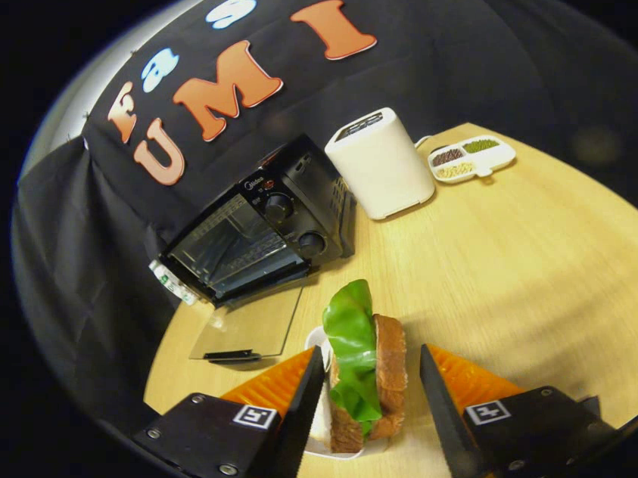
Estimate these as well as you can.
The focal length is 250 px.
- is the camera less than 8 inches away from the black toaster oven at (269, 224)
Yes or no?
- no
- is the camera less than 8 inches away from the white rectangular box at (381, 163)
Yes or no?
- no
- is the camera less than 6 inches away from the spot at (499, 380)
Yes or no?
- yes
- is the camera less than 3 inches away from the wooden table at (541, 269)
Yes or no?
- no
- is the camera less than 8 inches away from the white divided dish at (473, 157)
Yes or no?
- no
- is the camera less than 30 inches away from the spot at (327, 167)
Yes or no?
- yes
